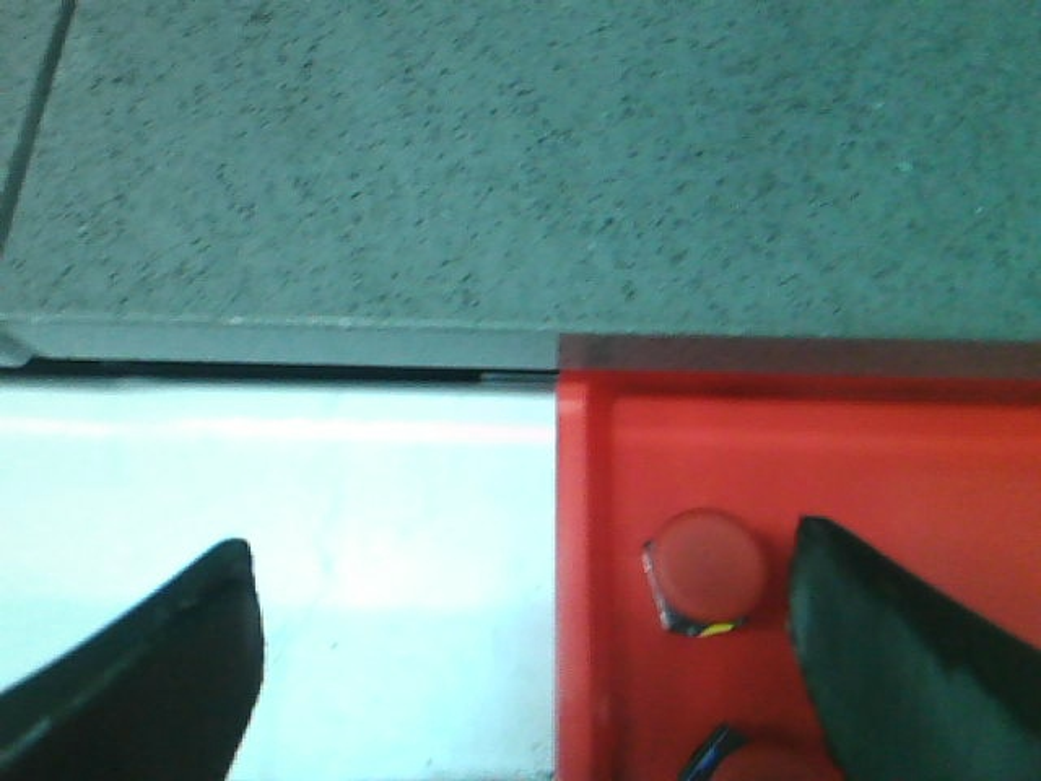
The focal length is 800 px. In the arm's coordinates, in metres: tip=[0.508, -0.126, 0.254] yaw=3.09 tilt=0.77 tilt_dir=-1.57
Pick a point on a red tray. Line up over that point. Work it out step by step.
Red tray: at (919, 464)
Where the gripper would land: (565, 672)
Offset right in the picture: about 0.155 m
Offset up in the picture: about 0.083 m
Picture right, in the arm's axes = (cos(yaw), sin(yaw)) = (cos(3.09), sin(3.09)) = (-0.999, 0.052)
Picture up, in the arm's axes = (-sin(yaw), cos(yaw)) = (-0.052, -0.999)
Move = offset right * picture right + offset up * picture up = 0.155 * (-0.999, 0.052) + 0.083 * (-0.052, -0.999) = (-0.159, -0.075) m
New position = tip + move = (0.508, -0.126) + (-0.159, -0.075) = (0.349, -0.201) m
Length of the move = sqrt((-0.159)^2 + (-0.075)^2) = 0.176 m
Lined up before the move (within 0.02 m)? 0.176 >= 0.02, so no
